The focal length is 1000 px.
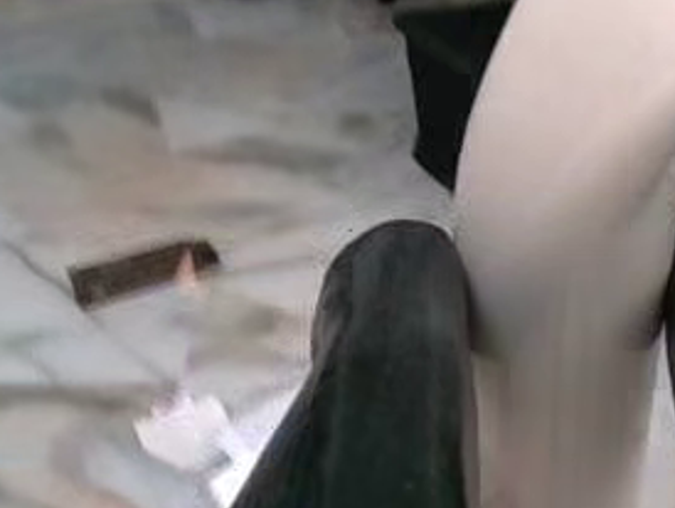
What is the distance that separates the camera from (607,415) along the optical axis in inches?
3.85

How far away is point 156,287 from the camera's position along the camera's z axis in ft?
4.66

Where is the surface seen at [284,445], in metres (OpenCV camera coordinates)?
(-0.004, 0.015, 0.076)

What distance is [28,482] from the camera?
3.729 ft

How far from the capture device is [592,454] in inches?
4.01

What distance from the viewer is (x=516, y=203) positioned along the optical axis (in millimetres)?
82

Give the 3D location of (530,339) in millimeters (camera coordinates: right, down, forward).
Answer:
(18, 8, 90)

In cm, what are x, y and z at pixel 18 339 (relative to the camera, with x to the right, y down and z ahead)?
(-41.4, 11.6, 135.7)

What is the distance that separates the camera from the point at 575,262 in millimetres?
82

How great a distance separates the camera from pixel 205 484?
3.603 ft

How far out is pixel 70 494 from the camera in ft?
3.65

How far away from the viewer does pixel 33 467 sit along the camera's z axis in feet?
3.79
